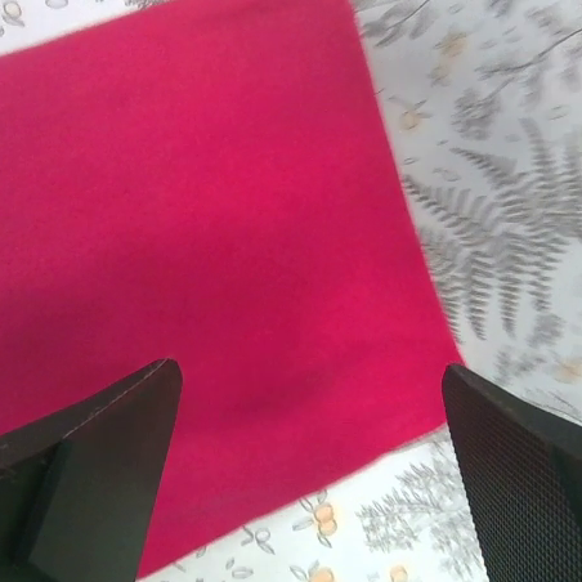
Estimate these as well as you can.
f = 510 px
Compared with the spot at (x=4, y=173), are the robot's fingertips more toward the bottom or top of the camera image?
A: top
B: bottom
B
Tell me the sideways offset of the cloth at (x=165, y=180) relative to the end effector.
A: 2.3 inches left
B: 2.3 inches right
A
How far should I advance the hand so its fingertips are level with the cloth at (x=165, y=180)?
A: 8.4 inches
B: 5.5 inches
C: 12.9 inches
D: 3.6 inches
D
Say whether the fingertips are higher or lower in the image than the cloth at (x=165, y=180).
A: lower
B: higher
A
